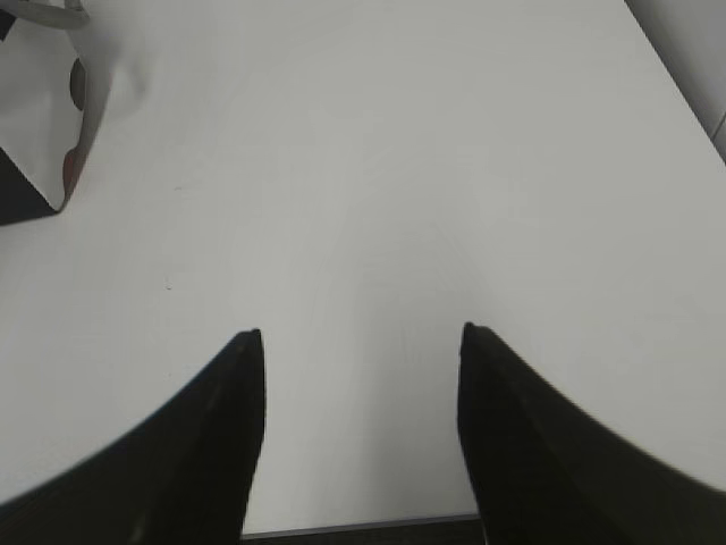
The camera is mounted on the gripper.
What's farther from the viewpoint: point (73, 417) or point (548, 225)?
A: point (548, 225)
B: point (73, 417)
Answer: A
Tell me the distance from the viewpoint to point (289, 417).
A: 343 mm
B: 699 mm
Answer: A
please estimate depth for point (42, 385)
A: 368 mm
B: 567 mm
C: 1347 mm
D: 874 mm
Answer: A
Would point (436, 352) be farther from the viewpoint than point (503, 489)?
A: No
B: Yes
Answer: B
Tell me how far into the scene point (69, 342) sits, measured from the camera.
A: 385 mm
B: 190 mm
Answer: A
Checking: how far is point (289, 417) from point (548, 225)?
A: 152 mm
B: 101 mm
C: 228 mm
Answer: C
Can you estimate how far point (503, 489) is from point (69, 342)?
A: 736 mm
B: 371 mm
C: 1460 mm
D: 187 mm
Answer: B
